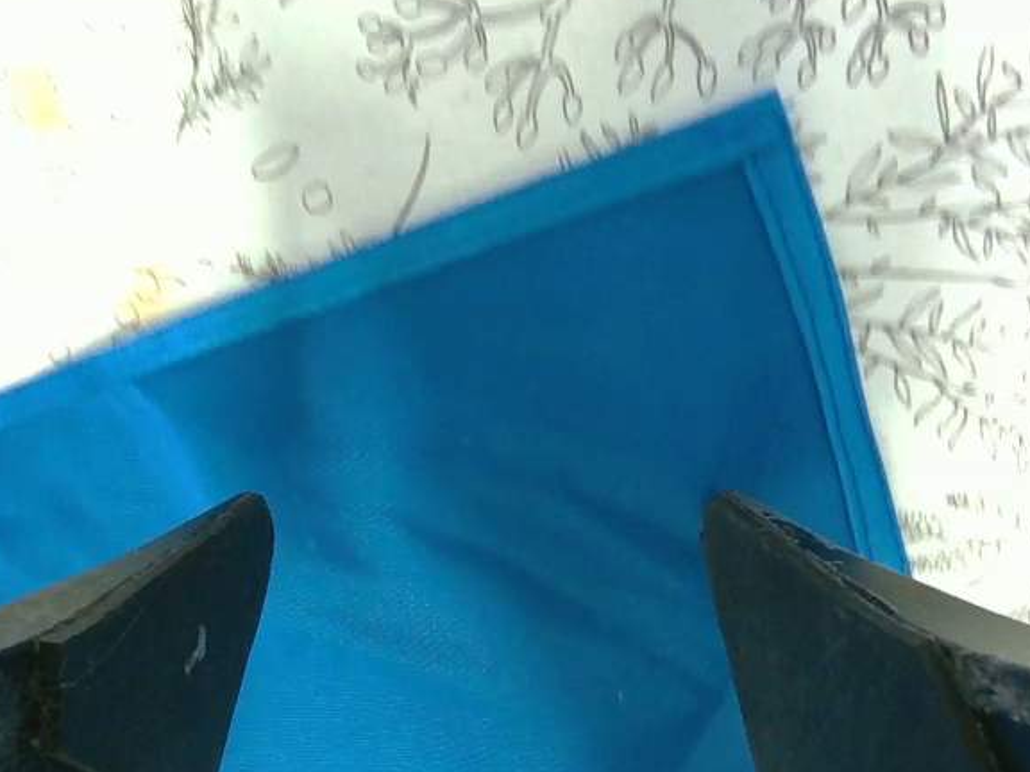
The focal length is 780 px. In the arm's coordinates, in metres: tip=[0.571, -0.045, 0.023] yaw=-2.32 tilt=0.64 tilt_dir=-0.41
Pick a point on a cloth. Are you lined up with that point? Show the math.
Cloth: pixel (485, 399)
Going straight down, the gripper lands at: (505, 479)
Gap right in the image ≈ -0.004 m
Gap up in the image ≈ 0.018 m
Image right, in the arm's axes = (cos(yaw), sin(yaw)) = (cos(-2.32), sin(-2.32)) = (-0.681, -0.732)
Image up, in the arm's axes = (-sin(yaw), cos(yaw)) = (0.732, -0.681)
Move = gap right × image right + gap up × image up = -0.004 × (-0.681, -0.732) + 0.018 × (0.732, -0.681) = (0.016, -0.009) m
Goal = tip + move = (0.571, -0.045) + (0.016, -0.009) = (0.587, -0.054) m
Length of the move = √(0.016² + (-0.009)²) = 0.018 m
Lined up (within 0.02 m)? 0.018 < 0.02, so yes
